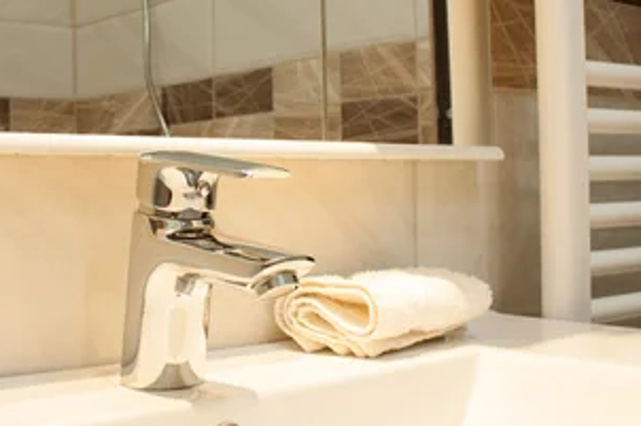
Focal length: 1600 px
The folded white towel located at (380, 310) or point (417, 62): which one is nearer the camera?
The folded white towel located at (380, 310), I think.
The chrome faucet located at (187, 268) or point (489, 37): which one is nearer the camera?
The chrome faucet located at (187, 268), I think.
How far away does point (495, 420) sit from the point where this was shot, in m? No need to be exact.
Maybe 1.01 m.
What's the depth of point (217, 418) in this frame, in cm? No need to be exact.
About 88 cm.
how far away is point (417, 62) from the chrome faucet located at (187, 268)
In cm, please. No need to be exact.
Roughly 39 cm in a straight line.
